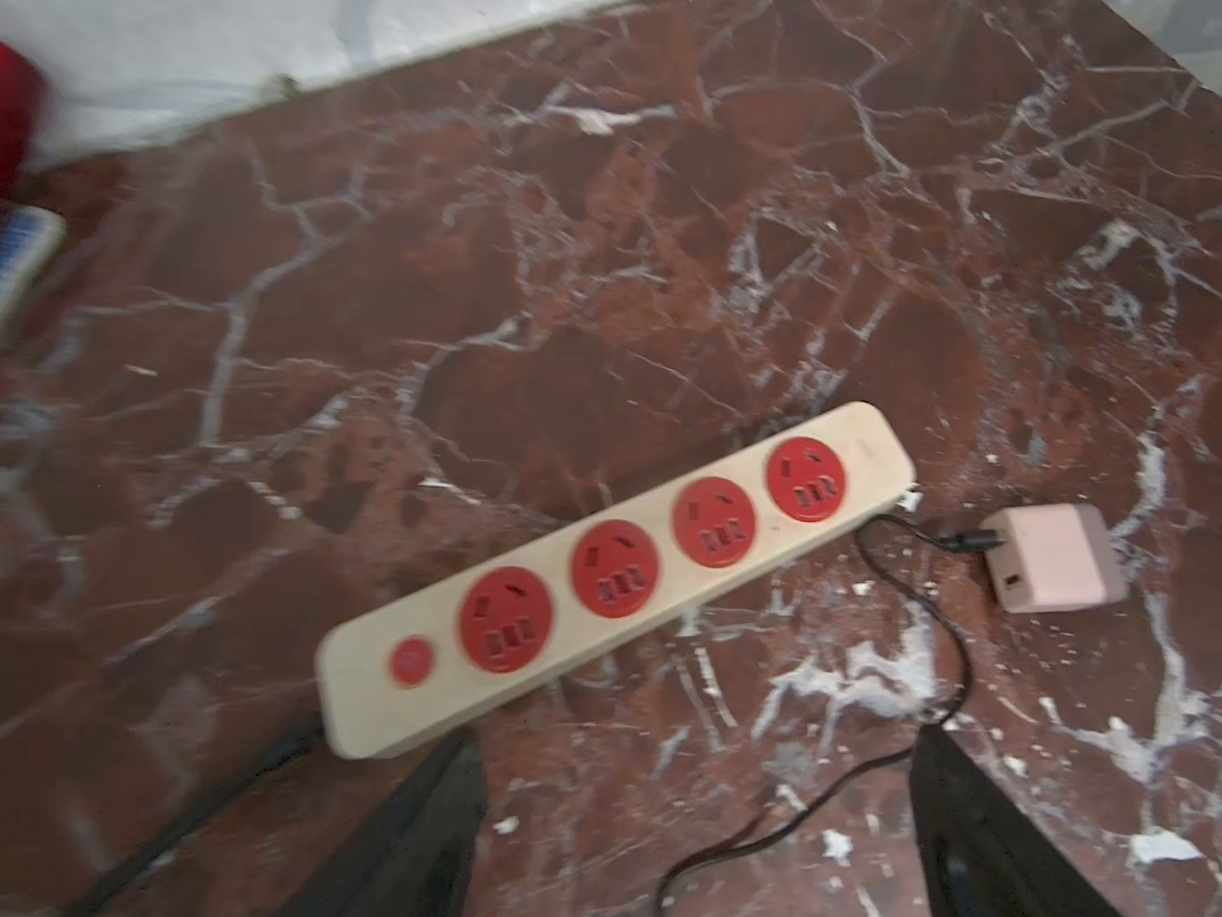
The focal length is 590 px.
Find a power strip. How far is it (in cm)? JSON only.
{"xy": [437, 657], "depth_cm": 21.8}
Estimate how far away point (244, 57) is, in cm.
38.0
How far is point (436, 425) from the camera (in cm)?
28.7
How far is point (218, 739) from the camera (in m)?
0.23
